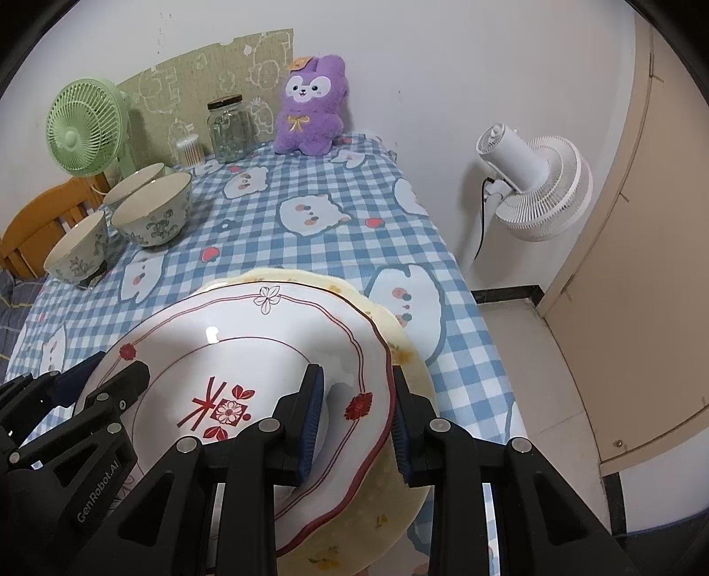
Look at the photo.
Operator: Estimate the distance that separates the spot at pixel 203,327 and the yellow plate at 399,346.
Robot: 12.2 cm
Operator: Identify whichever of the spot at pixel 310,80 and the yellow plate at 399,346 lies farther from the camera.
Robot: the spot at pixel 310,80
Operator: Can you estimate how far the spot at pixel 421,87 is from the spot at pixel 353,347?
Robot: 63.2 cm
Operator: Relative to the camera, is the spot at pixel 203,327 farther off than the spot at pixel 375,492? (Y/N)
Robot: Y
